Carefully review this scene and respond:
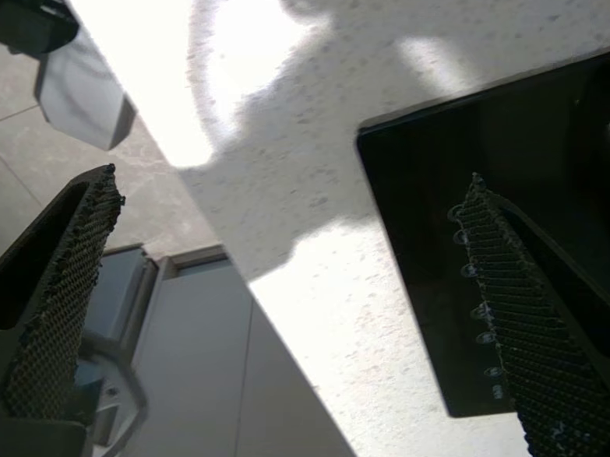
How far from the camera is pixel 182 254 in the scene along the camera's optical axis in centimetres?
143.4

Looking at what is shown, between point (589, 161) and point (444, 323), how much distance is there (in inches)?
5.61

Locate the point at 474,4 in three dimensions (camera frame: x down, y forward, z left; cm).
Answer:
(-9.5, 22.2, -7.1)

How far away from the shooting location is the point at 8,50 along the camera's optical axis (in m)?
1.049

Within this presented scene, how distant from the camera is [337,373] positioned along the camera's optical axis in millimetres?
424

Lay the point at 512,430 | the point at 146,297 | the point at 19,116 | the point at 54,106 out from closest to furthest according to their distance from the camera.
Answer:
the point at 512,430 < the point at 54,106 < the point at 19,116 < the point at 146,297

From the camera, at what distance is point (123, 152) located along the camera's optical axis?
1.212 m

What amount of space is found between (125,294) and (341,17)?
1.229 m

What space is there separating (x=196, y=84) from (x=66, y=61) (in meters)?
0.726

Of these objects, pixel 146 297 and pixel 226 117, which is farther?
pixel 146 297

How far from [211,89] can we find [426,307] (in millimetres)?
203

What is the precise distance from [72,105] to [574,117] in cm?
85.5

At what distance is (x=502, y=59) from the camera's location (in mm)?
240

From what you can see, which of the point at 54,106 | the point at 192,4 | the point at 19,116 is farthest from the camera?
the point at 19,116

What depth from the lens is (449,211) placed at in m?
0.293

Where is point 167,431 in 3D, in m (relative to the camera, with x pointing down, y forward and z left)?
(0.421, 1.019, 0.287)

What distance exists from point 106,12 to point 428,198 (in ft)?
0.624

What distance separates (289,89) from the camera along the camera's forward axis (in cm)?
24.9

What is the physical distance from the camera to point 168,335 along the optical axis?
1.241 m

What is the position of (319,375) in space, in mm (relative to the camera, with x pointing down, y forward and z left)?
(124, 430, -10)

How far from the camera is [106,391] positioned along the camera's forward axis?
0.995ft

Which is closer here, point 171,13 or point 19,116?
point 171,13

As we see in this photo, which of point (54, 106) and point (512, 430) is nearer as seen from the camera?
point (512, 430)
